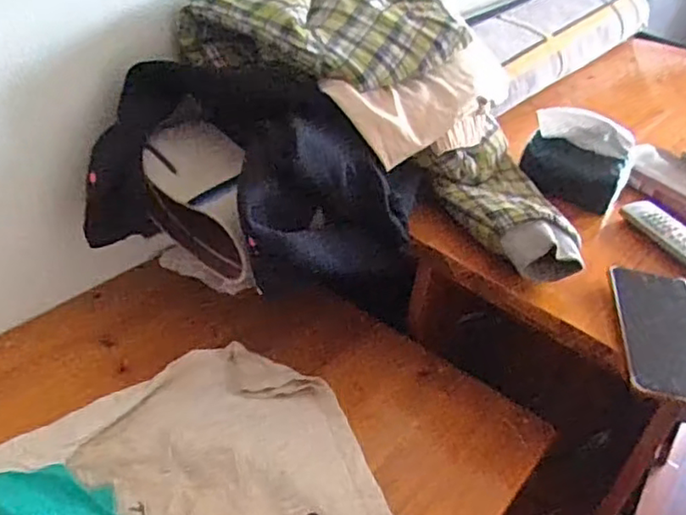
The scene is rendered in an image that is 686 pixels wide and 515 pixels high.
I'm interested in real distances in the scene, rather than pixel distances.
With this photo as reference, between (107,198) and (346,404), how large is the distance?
315 mm

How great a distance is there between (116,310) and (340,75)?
35.3 cm

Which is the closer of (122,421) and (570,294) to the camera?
(122,421)

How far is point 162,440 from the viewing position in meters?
0.571

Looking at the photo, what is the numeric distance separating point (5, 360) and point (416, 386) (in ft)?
1.384

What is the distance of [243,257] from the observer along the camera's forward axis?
0.589m

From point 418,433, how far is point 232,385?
191mm

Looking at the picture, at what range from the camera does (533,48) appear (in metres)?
1.035

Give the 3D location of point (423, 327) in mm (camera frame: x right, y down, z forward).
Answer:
(94, 81, 737)

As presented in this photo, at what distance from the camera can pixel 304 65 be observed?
24.48 inches

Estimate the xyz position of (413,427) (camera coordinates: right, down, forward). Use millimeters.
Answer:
(71, 172, 642)

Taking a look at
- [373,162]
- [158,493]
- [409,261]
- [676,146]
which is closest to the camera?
[158,493]

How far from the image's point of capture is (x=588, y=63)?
1194 millimetres

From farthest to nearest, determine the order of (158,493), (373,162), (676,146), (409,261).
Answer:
(676,146), (409,261), (373,162), (158,493)

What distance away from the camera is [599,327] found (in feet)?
1.994

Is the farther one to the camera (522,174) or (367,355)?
(522,174)

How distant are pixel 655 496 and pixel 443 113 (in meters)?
1.052

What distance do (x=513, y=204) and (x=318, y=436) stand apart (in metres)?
0.306

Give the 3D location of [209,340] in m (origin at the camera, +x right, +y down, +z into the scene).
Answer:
(-0.146, 0.091, 0.696)

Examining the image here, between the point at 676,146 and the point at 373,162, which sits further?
the point at 676,146

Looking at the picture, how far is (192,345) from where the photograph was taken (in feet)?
2.250

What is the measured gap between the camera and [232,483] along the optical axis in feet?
1.777

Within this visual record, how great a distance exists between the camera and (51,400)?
0.605 meters
